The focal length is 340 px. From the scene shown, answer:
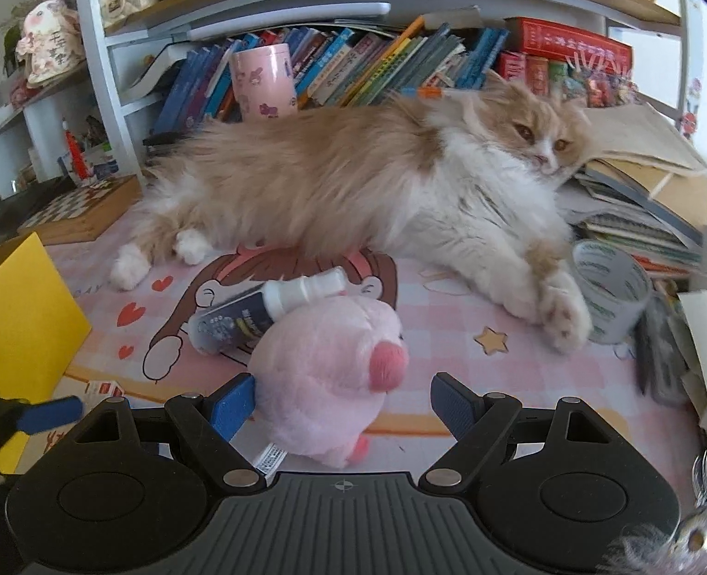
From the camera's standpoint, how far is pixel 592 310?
0.206 meters

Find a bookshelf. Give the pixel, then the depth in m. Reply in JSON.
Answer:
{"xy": [355, 72], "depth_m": 0.444}

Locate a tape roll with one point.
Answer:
(613, 289)

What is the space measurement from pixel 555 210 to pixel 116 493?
33.2 cm

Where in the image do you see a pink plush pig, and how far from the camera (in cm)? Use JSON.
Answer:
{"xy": [332, 377], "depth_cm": 10.1}

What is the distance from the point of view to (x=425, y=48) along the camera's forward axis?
40.0 cm

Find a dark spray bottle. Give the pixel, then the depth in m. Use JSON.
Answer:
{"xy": [258, 314], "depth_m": 0.204}

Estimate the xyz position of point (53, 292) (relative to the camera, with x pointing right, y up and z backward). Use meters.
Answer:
(-0.262, -0.003, -0.216)

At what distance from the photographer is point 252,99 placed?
0.408m

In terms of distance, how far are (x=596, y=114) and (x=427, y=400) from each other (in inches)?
14.90

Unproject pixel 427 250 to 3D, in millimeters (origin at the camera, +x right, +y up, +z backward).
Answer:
(63, 32, -287)

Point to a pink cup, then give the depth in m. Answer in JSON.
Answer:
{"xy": [262, 81], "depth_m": 0.392}

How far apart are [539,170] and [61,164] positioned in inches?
41.18

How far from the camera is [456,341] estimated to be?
234mm

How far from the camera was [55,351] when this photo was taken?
0.710 ft

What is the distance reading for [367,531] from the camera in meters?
0.043

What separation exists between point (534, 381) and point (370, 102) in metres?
0.439

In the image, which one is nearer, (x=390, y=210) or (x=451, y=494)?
(x=451, y=494)

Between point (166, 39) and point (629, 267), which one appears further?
point (166, 39)

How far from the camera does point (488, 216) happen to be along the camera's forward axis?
274 mm

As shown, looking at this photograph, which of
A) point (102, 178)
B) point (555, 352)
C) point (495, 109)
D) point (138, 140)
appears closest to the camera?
point (555, 352)

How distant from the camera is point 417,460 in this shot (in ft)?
0.562
